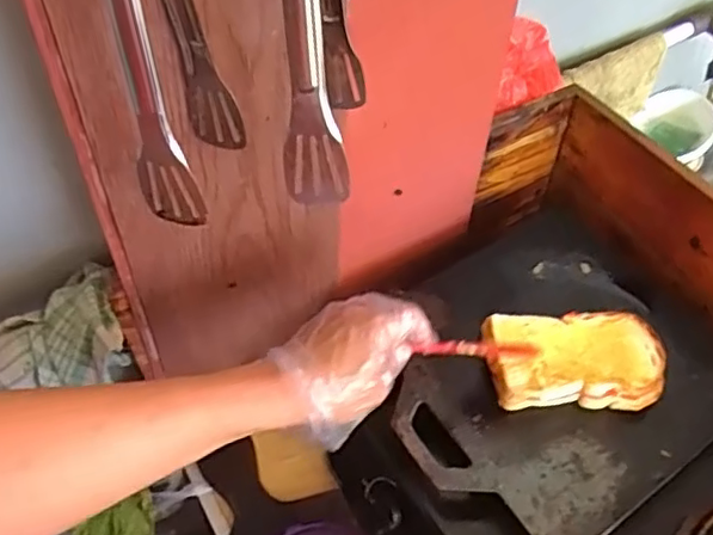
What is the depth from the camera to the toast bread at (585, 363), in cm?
66.5
